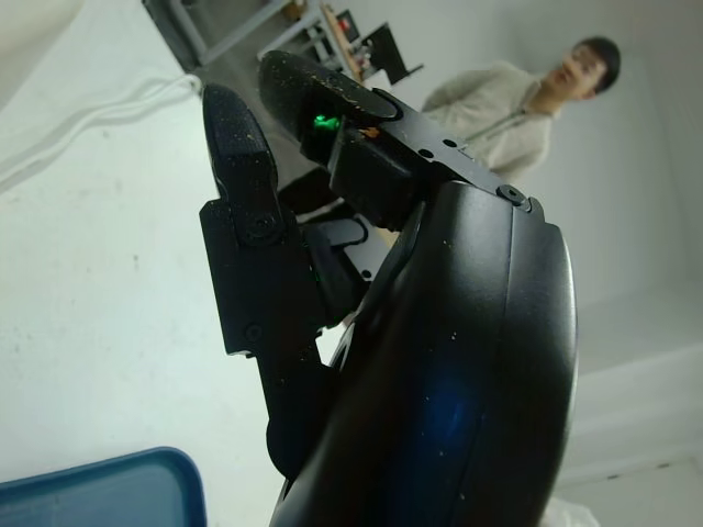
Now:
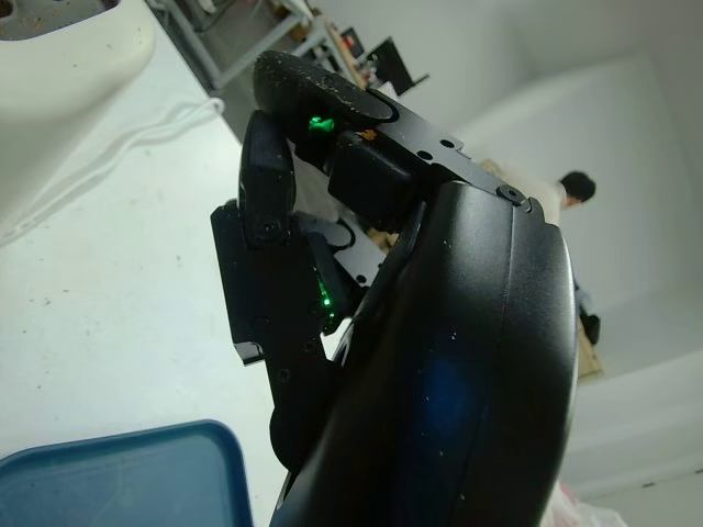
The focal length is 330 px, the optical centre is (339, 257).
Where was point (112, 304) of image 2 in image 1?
[51, 314]
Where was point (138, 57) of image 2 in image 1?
[46, 19]
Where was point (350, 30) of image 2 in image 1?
[346, 12]
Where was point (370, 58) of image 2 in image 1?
[365, 43]
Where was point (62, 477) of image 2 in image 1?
out of view
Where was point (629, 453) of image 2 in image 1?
[596, 448]
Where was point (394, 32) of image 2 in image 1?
[391, 19]
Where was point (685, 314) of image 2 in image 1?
[658, 316]
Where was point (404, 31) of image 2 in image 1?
[401, 17]
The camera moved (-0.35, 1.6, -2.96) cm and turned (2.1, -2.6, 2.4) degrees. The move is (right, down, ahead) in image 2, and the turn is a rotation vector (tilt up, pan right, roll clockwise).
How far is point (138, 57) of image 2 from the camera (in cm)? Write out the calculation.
Match in image 1: (46, 19)
Lens distortion: too large to triangulate
Depth ~ 12.0 cm
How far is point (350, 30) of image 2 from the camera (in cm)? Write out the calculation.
Match in image 1: (346, 12)
Lens distortion: small
Without the rotation = (346, 12) rotated by (-2.1, 2.6, -2.4) degrees = (351, 30)
Disparity in x = 351 - 350 = 1 px, too small to triangulate
Depth ~ 303.7 cm
